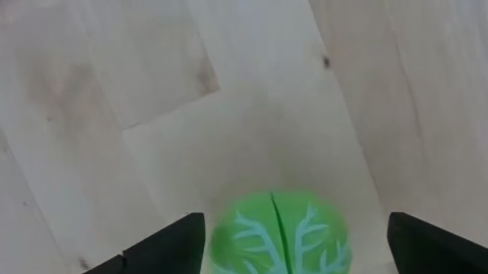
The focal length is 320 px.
What is the two-direction offset between the gripper axis and the light-green ball at <280, 255>?
The gripper is lined up with the light-green ball at <280, 255> once it moves 0.3 in left and 0.1 in down.
